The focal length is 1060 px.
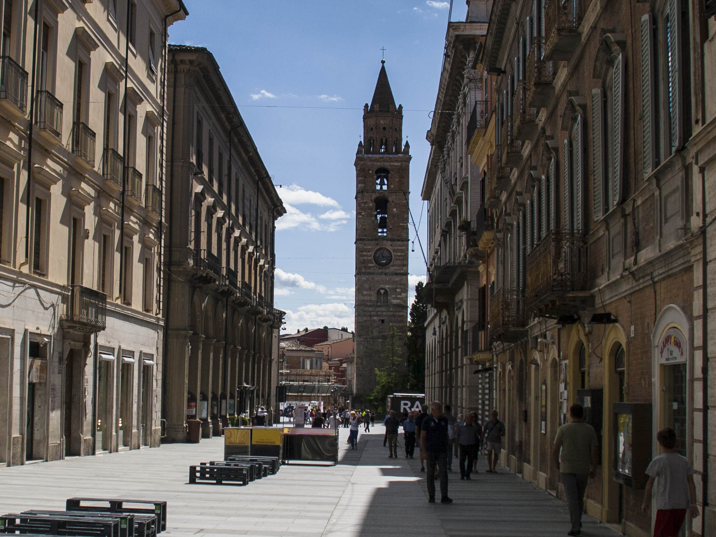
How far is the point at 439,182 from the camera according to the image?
62.3m

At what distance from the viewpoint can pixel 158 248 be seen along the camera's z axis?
40.8m

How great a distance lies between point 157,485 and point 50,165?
10824mm

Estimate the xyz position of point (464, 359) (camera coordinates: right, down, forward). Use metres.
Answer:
(4.09, 3.57, 42.25)

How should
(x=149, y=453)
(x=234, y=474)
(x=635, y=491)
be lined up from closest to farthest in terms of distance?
(x=635, y=491) → (x=234, y=474) → (x=149, y=453)

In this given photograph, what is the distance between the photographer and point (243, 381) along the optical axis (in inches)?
2526

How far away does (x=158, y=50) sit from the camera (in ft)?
133

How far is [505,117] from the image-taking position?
2991cm

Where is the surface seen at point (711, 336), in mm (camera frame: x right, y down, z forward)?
(3281, 647, 10384)

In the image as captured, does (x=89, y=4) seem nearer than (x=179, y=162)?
Yes

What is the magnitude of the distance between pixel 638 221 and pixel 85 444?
68.8 ft

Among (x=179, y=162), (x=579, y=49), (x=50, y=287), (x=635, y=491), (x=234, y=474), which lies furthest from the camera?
(x=179, y=162)

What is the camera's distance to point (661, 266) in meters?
12.5

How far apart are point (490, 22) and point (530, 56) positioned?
778 centimetres

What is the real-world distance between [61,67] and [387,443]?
57.9ft

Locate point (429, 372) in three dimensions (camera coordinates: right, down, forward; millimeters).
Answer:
(4511, 6733, 69495)

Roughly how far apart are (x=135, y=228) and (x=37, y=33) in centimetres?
1156

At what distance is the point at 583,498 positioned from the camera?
54.2 ft

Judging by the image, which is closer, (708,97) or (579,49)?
(708,97)

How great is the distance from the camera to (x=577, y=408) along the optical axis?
46.8ft

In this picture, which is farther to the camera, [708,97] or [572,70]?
[572,70]

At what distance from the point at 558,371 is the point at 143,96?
875 inches

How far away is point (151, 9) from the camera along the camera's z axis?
39157 millimetres
